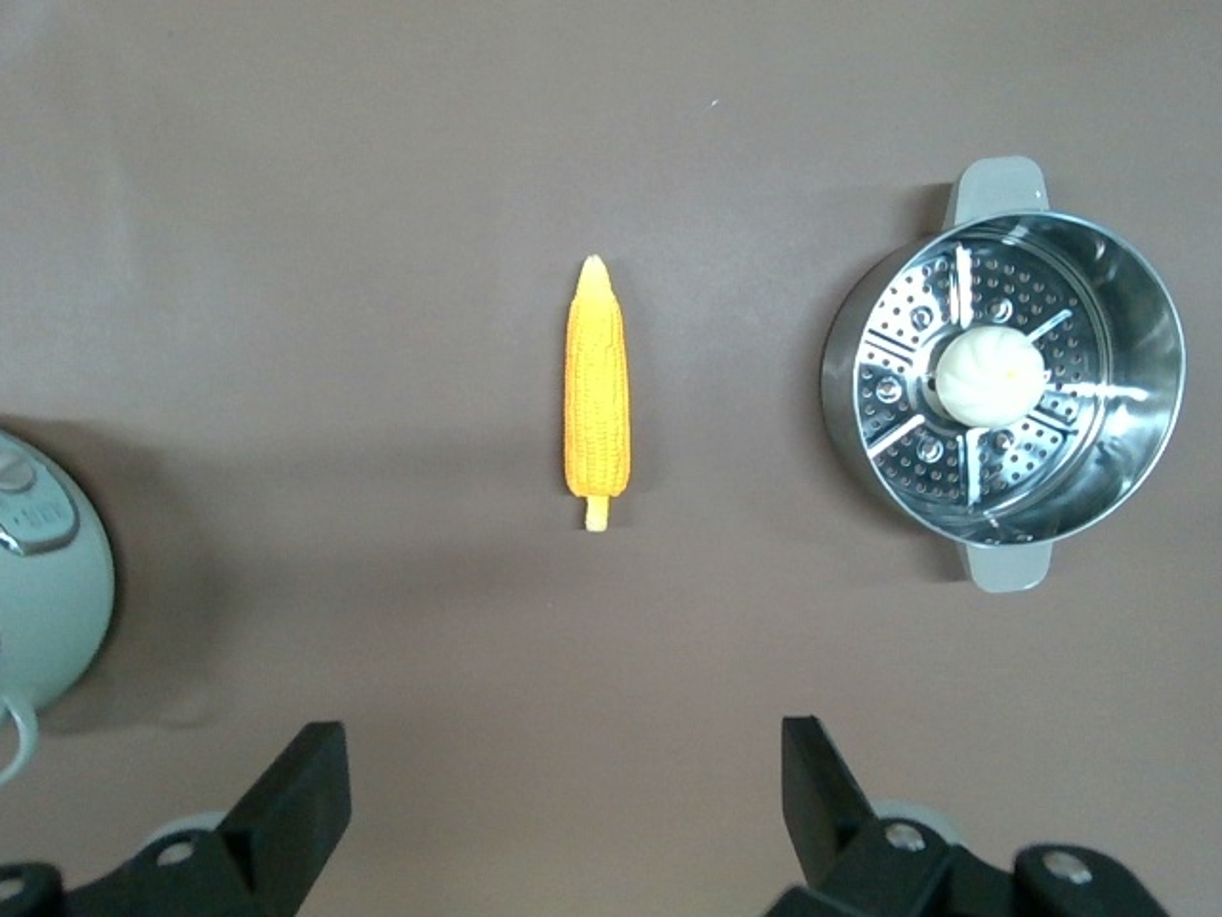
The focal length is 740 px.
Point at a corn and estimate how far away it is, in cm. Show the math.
Pixel: (596, 358)
Endpoints: (596, 256), (596, 530)
Apparent span = 530 - 256 = 274 px
Actual span ≈ 20.6 cm
Depth = focal length × actual span / apparent span = 740 × 20.6 / 274 = 55.6 cm
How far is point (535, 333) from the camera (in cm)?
58.2
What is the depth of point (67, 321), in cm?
57.1
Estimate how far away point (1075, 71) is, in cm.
56.2
